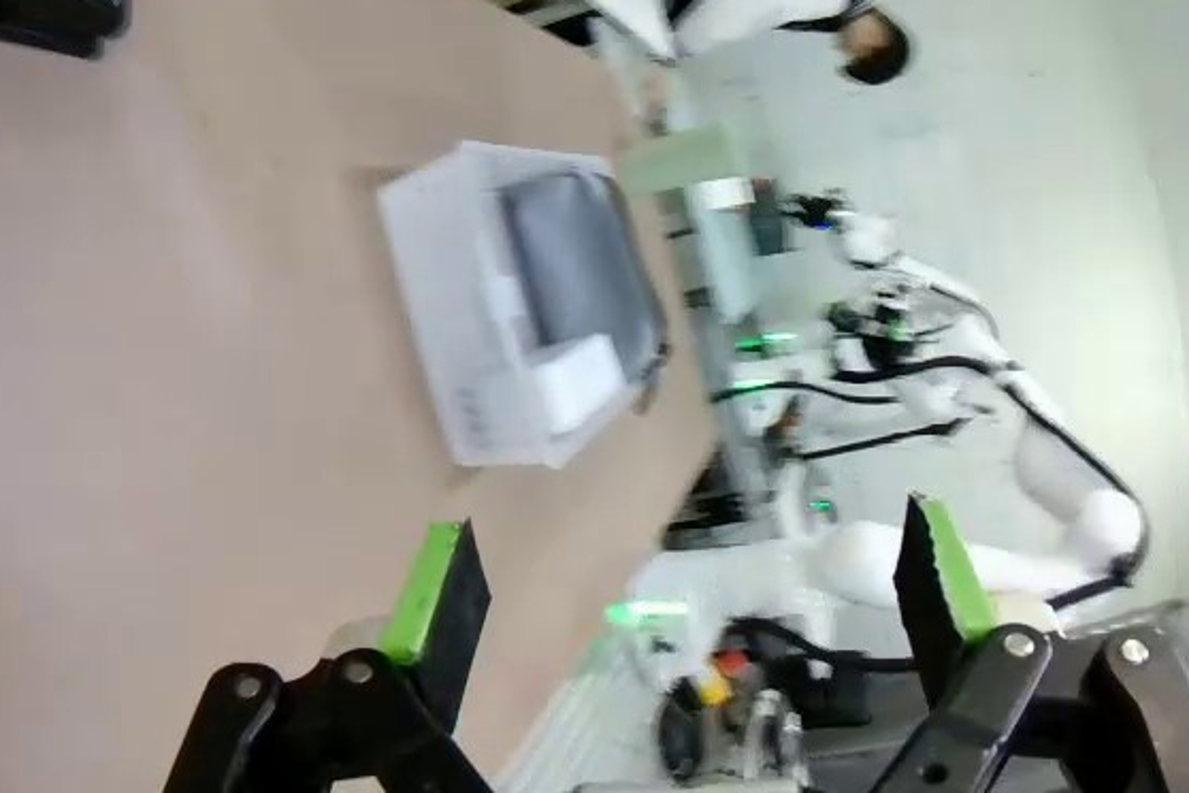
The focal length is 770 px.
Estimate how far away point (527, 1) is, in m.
1.401
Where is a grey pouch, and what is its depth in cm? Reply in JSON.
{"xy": [582, 271], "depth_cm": 66.5}
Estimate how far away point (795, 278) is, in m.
3.200
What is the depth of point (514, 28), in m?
0.804
